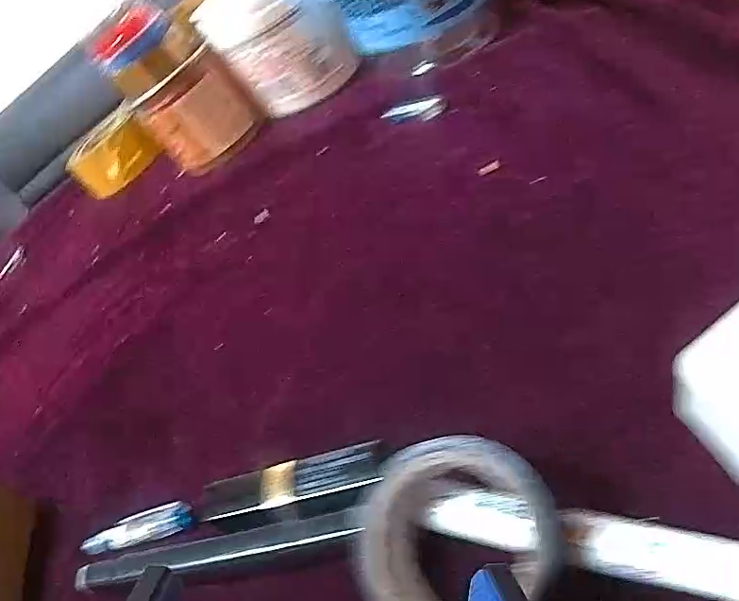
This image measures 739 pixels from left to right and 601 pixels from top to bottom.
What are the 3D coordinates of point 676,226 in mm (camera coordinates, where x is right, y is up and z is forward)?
(118, 34, 204)

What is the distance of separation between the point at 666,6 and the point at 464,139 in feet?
0.474

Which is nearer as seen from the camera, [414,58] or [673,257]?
[673,257]

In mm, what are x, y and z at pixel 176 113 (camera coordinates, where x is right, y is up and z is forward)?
(-138, 144, 403)

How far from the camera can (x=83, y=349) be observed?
0.364 m

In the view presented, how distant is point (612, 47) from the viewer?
28.5cm

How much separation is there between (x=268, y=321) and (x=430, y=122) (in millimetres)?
148

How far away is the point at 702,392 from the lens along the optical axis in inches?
5.59

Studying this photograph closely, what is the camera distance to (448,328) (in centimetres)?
22.4

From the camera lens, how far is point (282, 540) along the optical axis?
17.8 cm

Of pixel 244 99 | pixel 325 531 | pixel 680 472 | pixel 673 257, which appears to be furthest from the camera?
pixel 244 99

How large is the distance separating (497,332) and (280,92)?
0.283m

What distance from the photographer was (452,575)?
15.9 cm

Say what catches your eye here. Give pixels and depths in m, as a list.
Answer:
- long white tube (713, 562): 0.117 m

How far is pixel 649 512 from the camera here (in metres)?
0.145

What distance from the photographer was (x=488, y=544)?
16.0cm

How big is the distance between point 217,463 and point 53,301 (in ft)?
0.986

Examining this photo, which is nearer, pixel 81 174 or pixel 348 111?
pixel 348 111
